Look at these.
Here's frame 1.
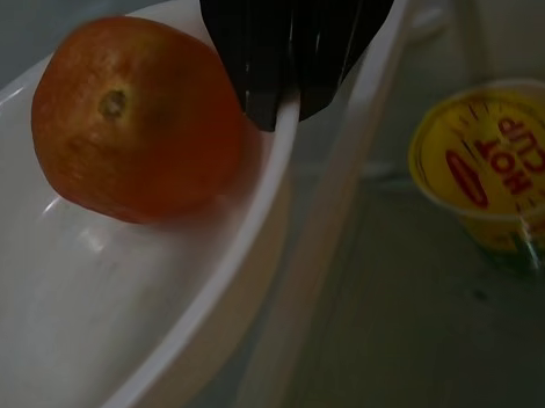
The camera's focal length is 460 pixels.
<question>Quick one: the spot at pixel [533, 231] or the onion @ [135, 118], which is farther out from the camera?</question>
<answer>The spot at pixel [533, 231].</answer>
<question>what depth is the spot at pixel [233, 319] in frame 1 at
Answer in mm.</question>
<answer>Approx. 87 millimetres.</answer>
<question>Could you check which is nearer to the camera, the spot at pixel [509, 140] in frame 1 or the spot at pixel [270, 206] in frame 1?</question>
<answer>The spot at pixel [270, 206] in frame 1.</answer>
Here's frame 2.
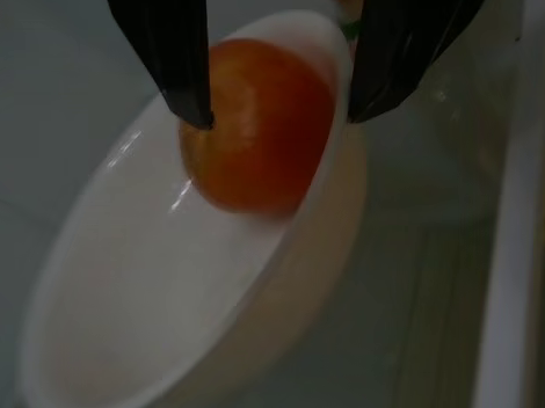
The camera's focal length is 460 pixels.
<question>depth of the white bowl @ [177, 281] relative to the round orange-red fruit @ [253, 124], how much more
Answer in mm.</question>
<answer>Approx. 71 millimetres.</answer>
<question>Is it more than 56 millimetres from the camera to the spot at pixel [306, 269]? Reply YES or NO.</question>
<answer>YES.</answer>
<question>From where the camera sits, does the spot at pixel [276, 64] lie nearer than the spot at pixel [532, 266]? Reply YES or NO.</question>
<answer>NO.</answer>
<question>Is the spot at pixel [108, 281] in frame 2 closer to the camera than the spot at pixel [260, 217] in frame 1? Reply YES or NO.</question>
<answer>NO.</answer>
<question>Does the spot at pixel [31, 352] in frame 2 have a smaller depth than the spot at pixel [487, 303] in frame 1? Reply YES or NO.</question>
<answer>YES.</answer>
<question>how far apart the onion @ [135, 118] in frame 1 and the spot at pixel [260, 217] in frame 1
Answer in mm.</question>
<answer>Approx. 55 millimetres.</answer>
